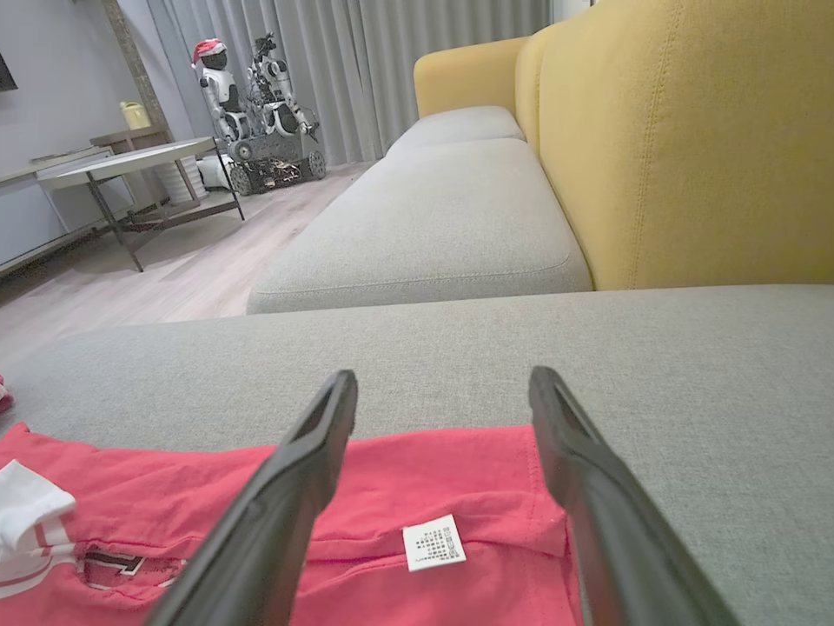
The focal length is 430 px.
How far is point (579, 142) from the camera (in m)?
0.72
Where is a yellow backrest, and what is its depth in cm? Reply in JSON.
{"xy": [731, 107], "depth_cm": 42.8}
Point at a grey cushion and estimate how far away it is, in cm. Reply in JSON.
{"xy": [446, 229], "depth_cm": 71.3}
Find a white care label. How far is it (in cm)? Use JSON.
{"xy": [433, 546], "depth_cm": 20.5}
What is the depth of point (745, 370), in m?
0.31
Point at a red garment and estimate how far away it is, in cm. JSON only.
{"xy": [419, 476], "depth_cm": 25.0}
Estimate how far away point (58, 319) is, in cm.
165.1
